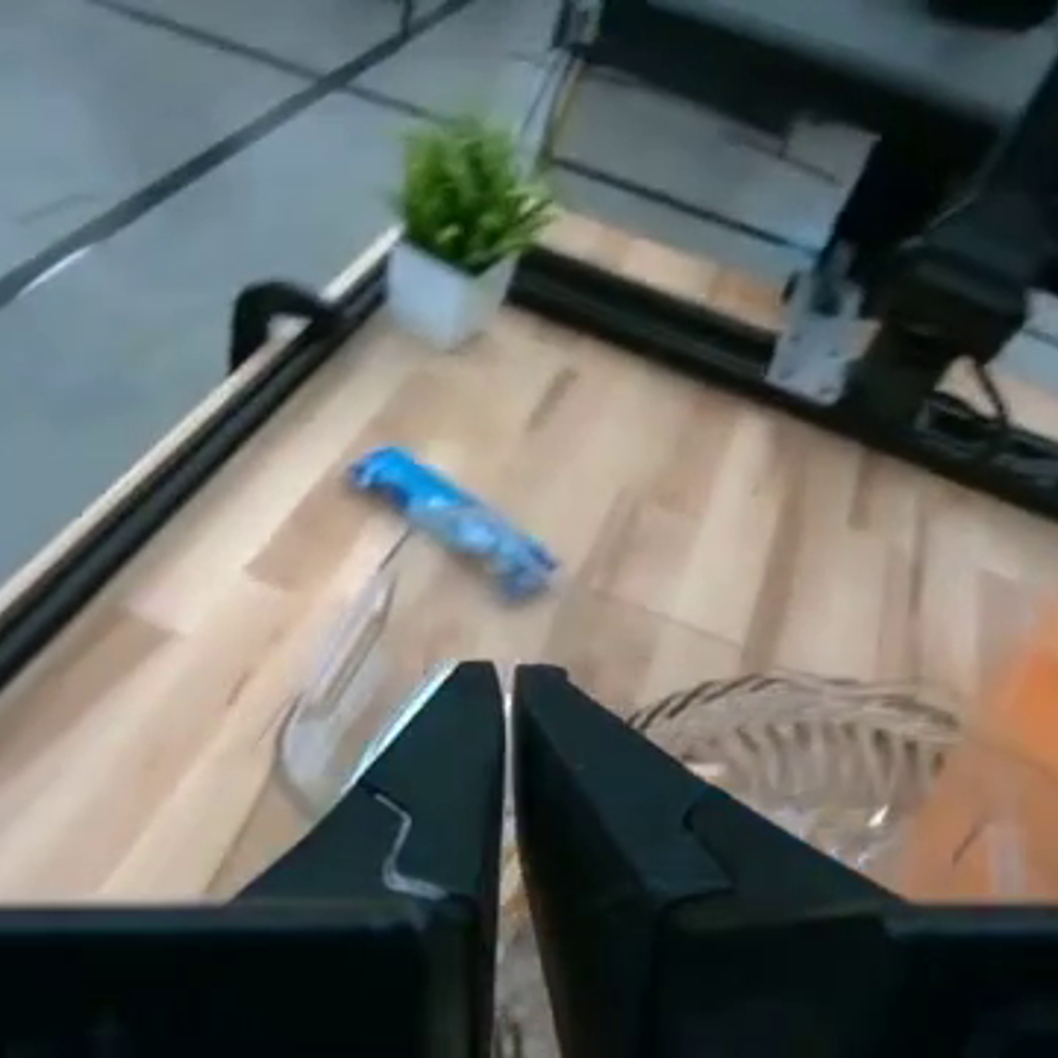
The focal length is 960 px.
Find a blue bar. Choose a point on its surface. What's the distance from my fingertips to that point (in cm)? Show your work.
Where the fingertips would meet: at (507, 704), depth: about 11.0 cm
Blue bar: at (456, 521), depth: about 54.5 cm
Ahead = object depth - fingertip depth = 54.5 - 11.0 = 43.5 cm
Right of the fingertips: about 1.1 cm
Down from the fingertips: about -2.9 cm
Distance = sqrt(ahead^2 + right^2 + down^2) = sqrt(43.5^2 + 1.1^2 + (-2.9)^2) = 43.6 cm
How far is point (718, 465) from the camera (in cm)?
64.1
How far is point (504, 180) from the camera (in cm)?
60.3
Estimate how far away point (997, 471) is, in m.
0.66
